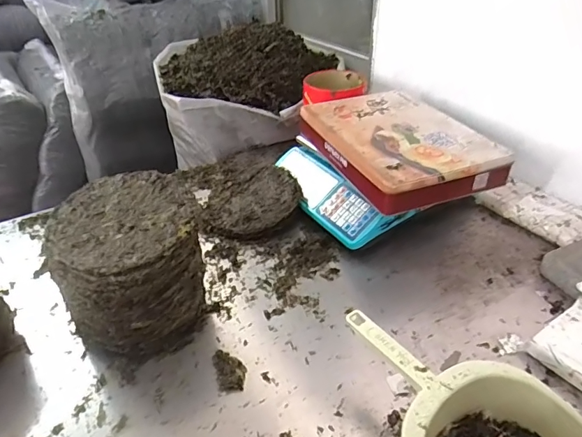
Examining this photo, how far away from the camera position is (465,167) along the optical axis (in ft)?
2.564

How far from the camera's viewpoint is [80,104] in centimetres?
157.7

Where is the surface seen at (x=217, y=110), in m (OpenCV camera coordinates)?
(-0.199, -0.292, 1.190)

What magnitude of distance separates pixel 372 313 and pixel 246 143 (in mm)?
693

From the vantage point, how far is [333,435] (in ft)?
1.800

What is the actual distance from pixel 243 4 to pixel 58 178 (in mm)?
1031

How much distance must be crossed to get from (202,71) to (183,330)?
856mm

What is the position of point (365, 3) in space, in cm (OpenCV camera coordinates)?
(25.0, -72.3, 148.1)

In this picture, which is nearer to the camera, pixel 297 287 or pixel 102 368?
pixel 102 368

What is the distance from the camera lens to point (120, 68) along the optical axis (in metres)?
1.576

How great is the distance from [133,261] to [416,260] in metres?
0.530

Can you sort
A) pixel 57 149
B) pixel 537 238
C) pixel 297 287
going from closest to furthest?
pixel 297 287
pixel 537 238
pixel 57 149

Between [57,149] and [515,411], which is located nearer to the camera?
[515,411]

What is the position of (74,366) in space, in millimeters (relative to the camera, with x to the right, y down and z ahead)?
(-315, 216, 640)

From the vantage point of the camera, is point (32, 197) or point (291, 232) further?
point (32, 197)

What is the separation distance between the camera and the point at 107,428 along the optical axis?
0.561 metres

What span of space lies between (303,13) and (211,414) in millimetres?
1662

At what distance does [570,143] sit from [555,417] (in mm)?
779

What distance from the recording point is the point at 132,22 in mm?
1628

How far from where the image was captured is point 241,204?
0.947 metres

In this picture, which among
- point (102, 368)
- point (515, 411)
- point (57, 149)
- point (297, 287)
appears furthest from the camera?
point (57, 149)

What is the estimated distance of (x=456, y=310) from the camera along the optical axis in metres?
0.726

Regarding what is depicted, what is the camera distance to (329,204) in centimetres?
91.0
